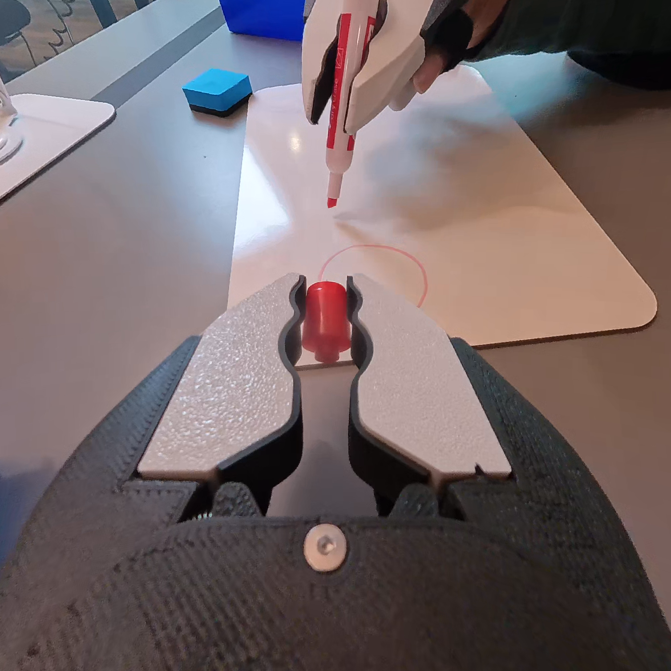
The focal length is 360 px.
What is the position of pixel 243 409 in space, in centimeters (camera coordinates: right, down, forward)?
(-1.9, 1.5, 7.6)

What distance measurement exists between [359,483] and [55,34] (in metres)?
3.987

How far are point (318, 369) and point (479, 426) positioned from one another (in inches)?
4.57

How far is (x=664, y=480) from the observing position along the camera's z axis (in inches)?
5.95

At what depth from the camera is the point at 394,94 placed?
18.3 cm

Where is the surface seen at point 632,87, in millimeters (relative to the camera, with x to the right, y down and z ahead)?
(261, -220, 303)

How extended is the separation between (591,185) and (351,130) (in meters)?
0.177

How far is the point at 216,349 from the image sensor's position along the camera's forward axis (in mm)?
91

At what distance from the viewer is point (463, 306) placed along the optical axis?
0.649ft

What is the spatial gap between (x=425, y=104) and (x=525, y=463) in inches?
13.51

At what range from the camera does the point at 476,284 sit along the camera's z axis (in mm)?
205

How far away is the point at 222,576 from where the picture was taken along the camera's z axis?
0.050m

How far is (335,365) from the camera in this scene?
0.602 ft

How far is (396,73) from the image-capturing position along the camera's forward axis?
0.570ft

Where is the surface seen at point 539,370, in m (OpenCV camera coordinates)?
(0.098, 0.016, 0.178)

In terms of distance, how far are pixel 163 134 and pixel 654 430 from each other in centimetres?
40.7

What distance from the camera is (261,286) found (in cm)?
21.4

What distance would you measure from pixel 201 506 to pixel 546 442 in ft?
0.213
